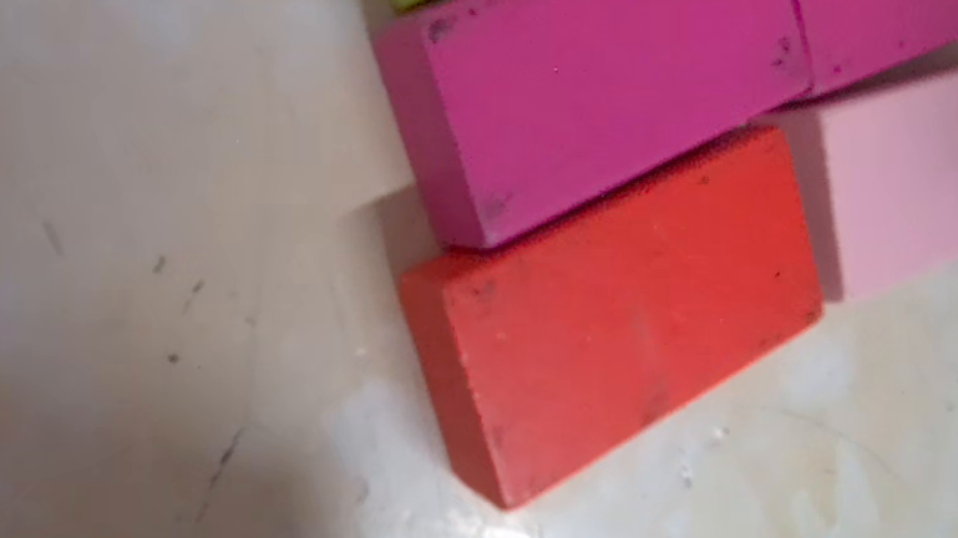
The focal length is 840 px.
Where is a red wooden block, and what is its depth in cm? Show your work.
Location: (573, 330)
Edges: (579, 210), (665, 415)
Size in pixels = √((665 − 579)² + (415 − 210)²) = 222 px
Real size ≈ 3.0 cm
Distance = focal length × real size ÷ size in pixels = 840 × 3.0 ÷ 222 = 11.4 cm
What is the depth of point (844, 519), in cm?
15.4
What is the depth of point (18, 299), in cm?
9.4
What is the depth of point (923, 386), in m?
0.163
